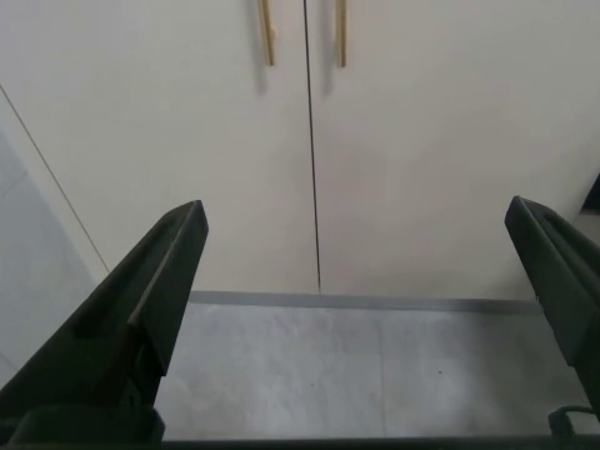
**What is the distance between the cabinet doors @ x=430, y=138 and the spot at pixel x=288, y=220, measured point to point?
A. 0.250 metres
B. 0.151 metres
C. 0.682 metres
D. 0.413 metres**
A.

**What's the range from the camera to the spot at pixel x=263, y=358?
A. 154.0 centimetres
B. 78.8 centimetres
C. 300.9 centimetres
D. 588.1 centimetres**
B.

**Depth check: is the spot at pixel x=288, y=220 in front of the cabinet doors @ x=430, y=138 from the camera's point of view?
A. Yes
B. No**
B.

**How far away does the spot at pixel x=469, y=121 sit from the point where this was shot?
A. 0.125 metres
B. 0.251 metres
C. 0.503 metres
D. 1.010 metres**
C.

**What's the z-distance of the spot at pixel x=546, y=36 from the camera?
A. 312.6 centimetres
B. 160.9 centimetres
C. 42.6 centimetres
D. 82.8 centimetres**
C.

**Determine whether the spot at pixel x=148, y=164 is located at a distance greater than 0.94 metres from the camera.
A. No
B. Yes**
A.

